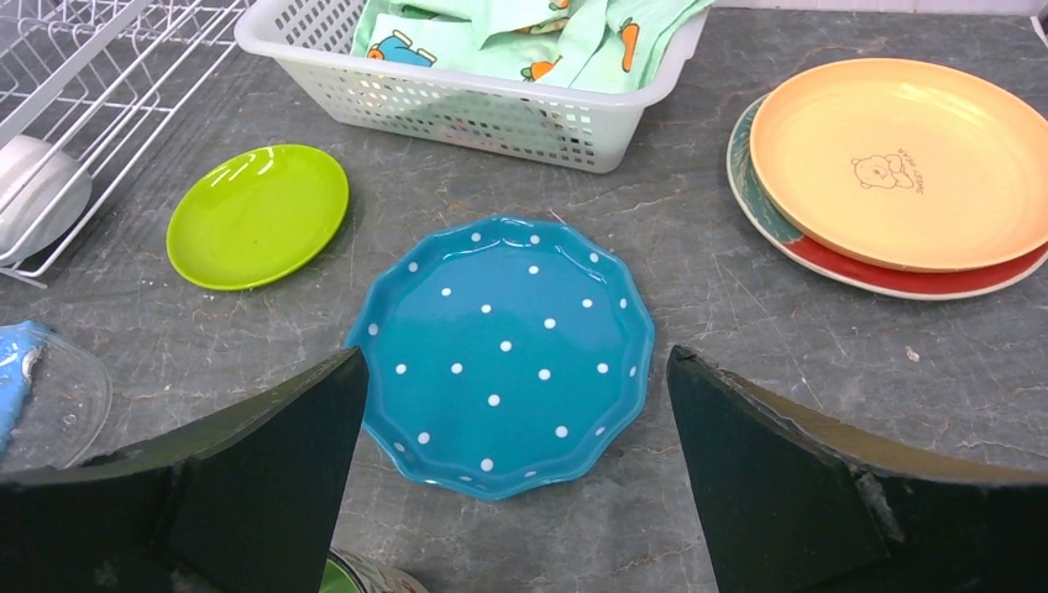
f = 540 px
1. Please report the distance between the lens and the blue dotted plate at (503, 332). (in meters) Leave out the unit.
0.357
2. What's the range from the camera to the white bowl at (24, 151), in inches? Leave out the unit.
16.7
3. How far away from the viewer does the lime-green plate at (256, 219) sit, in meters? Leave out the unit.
0.443
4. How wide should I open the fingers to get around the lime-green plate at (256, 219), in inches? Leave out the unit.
5.9
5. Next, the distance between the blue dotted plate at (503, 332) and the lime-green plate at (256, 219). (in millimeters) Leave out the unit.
243
